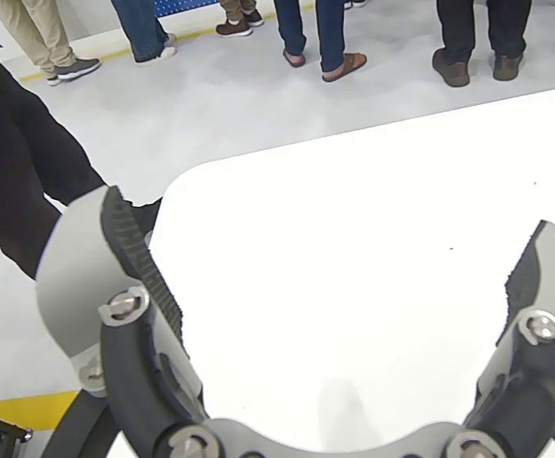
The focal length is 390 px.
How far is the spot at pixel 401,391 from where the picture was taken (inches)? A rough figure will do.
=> Roughly 10 in.
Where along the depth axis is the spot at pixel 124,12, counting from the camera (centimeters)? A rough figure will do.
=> Roughly 226 cm.
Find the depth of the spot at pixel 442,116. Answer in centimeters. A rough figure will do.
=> Roughly 42 cm.
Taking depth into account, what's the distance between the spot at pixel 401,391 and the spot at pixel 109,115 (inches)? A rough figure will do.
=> Roughly 90 in.
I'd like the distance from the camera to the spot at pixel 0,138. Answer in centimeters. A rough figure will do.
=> Roughly 73 cm.
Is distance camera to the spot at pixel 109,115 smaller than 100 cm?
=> No.
